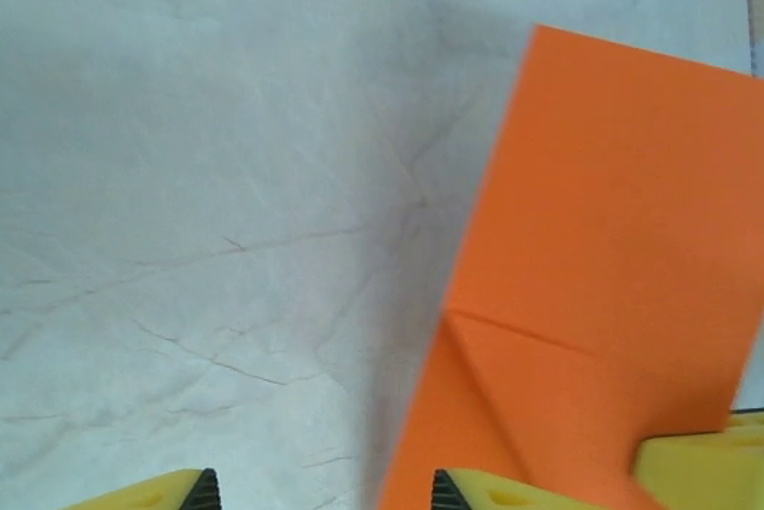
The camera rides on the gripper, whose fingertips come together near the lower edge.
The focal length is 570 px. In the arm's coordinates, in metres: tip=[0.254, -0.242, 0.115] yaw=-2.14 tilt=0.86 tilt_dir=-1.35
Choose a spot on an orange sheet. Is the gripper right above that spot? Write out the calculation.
Orange sheet: at (620, 257)
Spot straight below the gripper: (113, 431)
Gap right in the image ≈ 0.129 m
Gap up in the image ≈ 0.053 m
Image right, in the arm's axes = (cos(yaw), sin(yaw)) = (cos(-2.14), sin(-2.14)) = (-0.539, -0.842)
Image up, in the arm's axes = (-sin(yaw), cos(yaw)) = (0.842, -0.539)
Move = gap right × image right + gap up × image up = 0.129 × (-0.539, -0.842) + 0.053 × (0.842, -0.539) = (-0.025, -0.137) m
Goal = tip + move = (0.254, -0.242) + (-0.025, -0.137) = (0.229, -0.379) m
Distance to move = √((-0.025)² + (-0.137)²) = 0.139 m
Lined up (within 0.02 m)? 0.139 ≥ 0.02, so no
